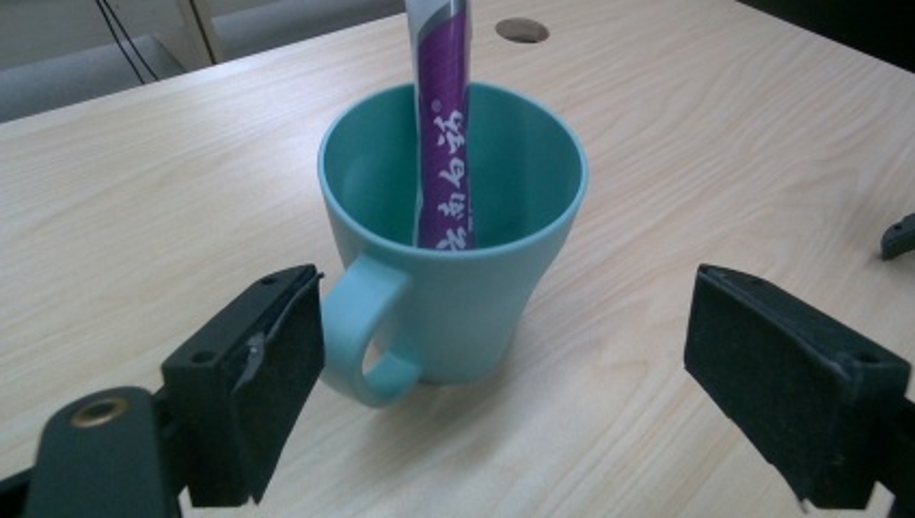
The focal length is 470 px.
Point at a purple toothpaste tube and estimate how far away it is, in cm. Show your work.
Location: (443, 141)
Edges: (419, 125), (466, 124)
Span in pixels = sqrt((466 - 419)**2 + (125 - 124)**2) = 47 px
Physical span ~ 1.5 cm
Depth = focal length * physical span / span in pixels = 470 * 1.5 / 47 = 15.0 cm
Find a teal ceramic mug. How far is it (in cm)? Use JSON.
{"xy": [465, 307], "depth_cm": 14.6}
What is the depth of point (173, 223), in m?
0.26
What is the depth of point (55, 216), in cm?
25.6
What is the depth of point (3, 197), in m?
0.26
